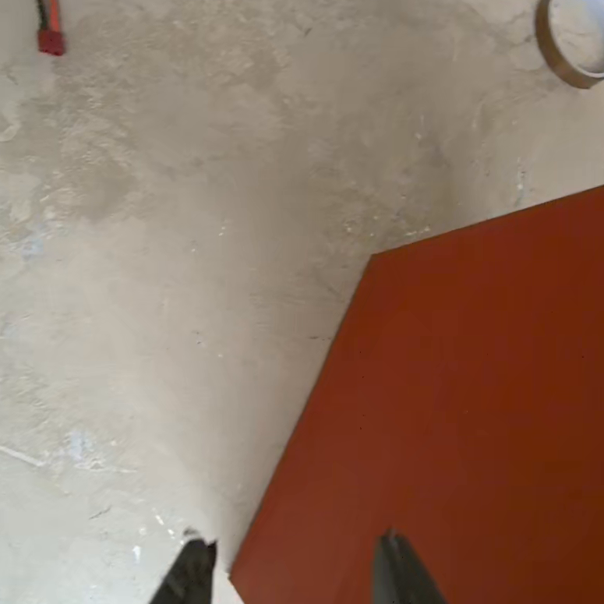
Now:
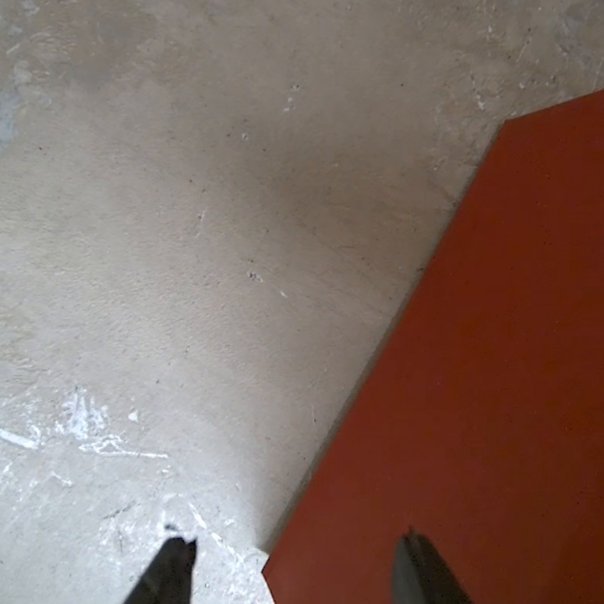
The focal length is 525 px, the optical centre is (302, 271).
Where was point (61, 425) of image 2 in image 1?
[62, 450]
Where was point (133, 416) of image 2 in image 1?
[114, 442]
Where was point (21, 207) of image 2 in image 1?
[43, 299]
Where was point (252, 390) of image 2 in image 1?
[198, 423]
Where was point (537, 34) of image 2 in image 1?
[384, 185]
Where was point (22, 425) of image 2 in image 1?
[36, 450]
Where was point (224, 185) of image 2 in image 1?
[180, 283]
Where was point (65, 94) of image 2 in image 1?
[76, 226]
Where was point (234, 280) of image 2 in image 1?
[186, 346]
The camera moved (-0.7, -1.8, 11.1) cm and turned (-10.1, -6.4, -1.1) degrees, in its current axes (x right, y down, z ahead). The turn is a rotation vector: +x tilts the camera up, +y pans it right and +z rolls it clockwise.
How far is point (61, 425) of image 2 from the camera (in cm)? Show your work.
In image 1: (62, 450)
Lens distortion: small, but non-square pixels can throw off triangulation
Depth by eye ≈ 19.8 cm
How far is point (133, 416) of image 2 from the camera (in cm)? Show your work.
In image 1: (114, 442)
Lens distortion: small, but non-square pixels can throw off triangulation
Depth by eye ≈ 20.4 cm
